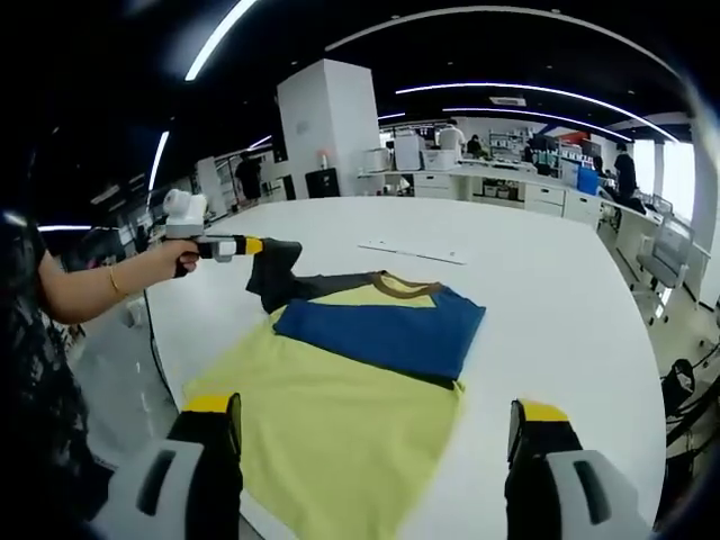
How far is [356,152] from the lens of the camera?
2.763 meters

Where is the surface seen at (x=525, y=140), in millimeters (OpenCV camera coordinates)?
(4010, -3863, 4295)

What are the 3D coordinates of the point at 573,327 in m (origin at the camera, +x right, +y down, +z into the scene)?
(0.336, 0.066, 0.286)

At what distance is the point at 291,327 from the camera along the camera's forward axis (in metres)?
0.379

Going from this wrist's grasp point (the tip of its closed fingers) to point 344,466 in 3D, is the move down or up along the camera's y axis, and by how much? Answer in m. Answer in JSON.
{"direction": "down", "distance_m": 0.124}

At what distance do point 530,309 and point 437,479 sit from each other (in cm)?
31.3

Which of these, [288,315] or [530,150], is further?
[530,150]

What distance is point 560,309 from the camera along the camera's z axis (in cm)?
32.7

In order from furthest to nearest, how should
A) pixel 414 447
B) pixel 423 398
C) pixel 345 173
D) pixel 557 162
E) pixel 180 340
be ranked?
pixel 557 162 → pixel 345 173 → pixel 180 340 → pixel 423 398 → pixel 414 447

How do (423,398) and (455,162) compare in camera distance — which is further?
(455,162)

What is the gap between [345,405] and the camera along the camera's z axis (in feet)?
0.835

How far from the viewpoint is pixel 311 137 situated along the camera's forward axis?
2575 millimetres

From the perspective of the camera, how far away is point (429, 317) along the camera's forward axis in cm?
36.4

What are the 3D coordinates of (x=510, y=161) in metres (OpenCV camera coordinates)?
(3.216, -2.952, 4.248)

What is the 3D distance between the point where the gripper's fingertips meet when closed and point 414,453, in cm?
13.3

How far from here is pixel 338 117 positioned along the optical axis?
2.374 meters

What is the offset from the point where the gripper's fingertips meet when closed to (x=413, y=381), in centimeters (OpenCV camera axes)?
(4.0, 5.9, 14.5)

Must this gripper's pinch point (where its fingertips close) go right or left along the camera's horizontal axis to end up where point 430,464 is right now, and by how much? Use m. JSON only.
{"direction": "right", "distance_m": 0.047}

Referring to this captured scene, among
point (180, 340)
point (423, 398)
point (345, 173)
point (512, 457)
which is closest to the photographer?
point (512, 457)

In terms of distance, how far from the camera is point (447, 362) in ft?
0.936

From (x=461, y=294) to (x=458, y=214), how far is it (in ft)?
1.687

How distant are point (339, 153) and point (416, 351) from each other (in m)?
2.887

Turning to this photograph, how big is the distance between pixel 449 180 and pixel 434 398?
2410 mm

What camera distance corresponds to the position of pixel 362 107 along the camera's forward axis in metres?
2.624

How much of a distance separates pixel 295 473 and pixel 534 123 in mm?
7502

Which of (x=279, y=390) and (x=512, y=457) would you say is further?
(x=279, y=390)

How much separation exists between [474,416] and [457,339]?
0.394ft
